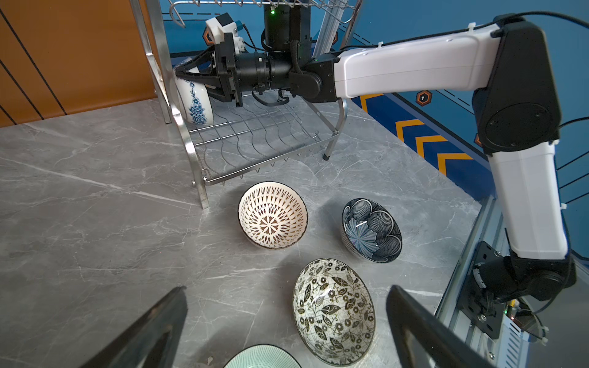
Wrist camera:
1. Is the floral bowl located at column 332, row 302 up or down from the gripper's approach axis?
Down.
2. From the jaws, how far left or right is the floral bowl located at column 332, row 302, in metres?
0.068 m right.
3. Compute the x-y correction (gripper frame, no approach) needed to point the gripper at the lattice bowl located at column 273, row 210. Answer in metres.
0.028 m left, then 0.130 m down.
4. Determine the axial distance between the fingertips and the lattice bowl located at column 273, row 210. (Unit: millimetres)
~256 mm.
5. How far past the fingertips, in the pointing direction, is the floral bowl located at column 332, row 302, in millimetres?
~142 mm.
